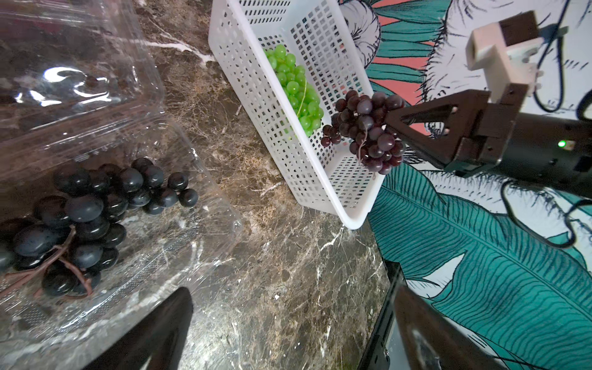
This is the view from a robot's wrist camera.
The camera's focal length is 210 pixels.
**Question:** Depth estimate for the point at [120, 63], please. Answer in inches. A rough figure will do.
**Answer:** 9

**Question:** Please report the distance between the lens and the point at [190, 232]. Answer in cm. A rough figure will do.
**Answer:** 24

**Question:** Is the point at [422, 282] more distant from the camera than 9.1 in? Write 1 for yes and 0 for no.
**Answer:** 1

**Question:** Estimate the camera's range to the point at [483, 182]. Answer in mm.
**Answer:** 420

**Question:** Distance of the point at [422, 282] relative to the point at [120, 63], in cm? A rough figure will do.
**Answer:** 75

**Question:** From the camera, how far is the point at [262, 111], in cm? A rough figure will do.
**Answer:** 28

